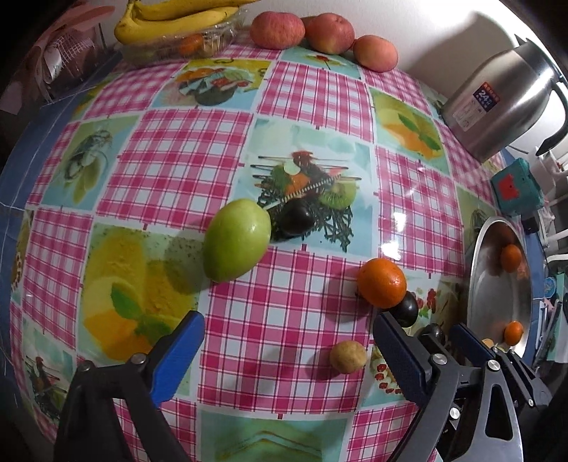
Operator: If this image were mirrored left-to-right, would the green fruit located at (237,236) then be to the right or left of the small tan fruit located at (348,356)?
Robot: Right.
Operator: For a person standing opposite the camera and facing it, which side of the green fruit located at (237,236) is the small tan fruit located at (348,356) on from their point of view, right or left?
Robot: Left.
